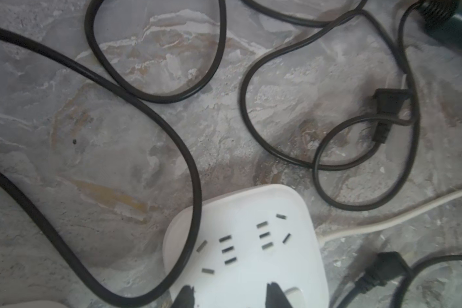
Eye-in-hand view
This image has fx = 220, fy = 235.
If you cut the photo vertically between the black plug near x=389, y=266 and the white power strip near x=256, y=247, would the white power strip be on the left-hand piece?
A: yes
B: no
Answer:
A
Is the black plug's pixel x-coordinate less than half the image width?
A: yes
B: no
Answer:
B
